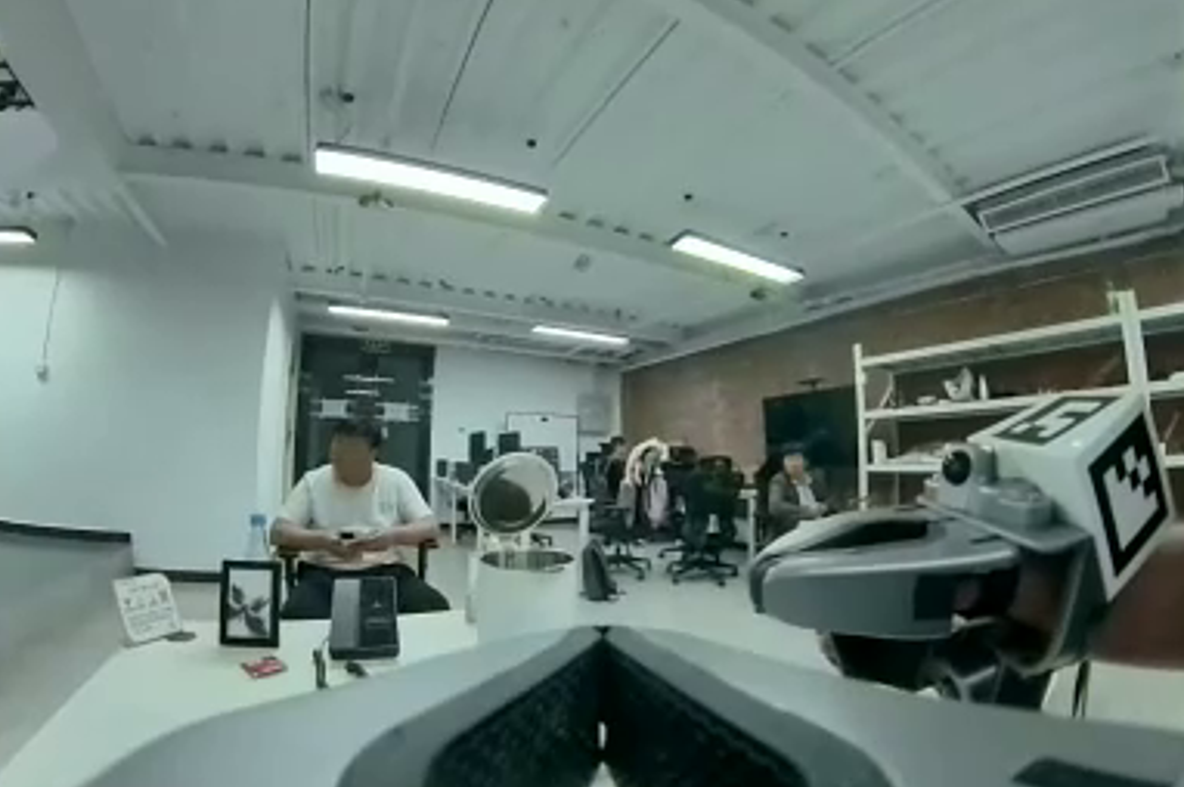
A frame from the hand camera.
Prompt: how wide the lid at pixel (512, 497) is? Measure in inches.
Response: 5in

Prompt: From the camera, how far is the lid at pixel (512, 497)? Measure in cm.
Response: 65cm

